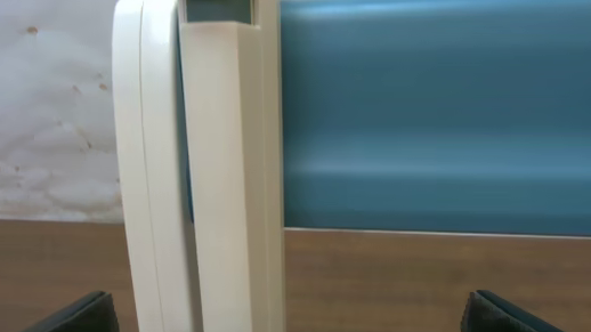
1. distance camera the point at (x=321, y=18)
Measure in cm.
10.8
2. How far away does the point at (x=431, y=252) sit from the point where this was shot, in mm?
423
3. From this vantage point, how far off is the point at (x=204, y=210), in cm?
9.6
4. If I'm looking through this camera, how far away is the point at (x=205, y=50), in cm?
8.6
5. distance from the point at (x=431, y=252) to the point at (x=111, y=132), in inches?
16.1
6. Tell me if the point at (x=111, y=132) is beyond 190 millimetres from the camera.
yes
